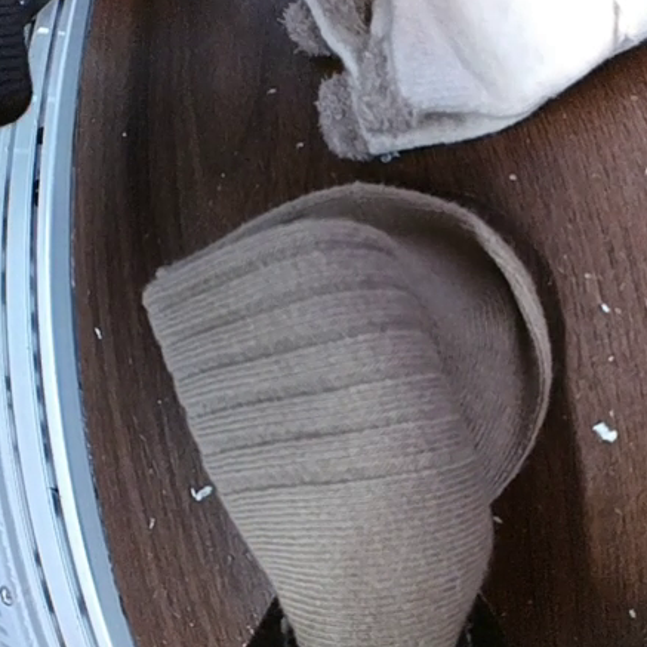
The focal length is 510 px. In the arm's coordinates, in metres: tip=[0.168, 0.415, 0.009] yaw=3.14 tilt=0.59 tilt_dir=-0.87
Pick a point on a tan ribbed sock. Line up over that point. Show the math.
Tan ribbed sock: at (357, 348)
Going straight down, the gripper lands at: (380, 597)
Error right in the picture: about 0.011 m (as if seen from straight overhead; perspective puts the point's pixel left of the landing spot)
Error up in the picture: about 0.051 m
Picture right, in the arm's axes = (cos(yaw), sin(yaw)) = (cos(3.14), sin(3.14)) = (-1.000, 0.002)
Picture up, in the arm's axes = (-sin(yaw), cos(yaw)) = (-0.002, -1.000)
Move = error right * picture right + error up * picture up = 0.011 * (-1.000, 0.002) + 0.051 * (-0.002, -1.000) = (-0.011, -0.051) m
Target = tip + move = (0.168, 0.415) + (-0.011, -0.051) = (0.157, 0.364) m
Distance to move = sqrt((-0.011)^2 + (-0.051)^2) = 0.052 m
Lined up to begin with (within 0.02 m)? 0.052 >= 0.02, so no
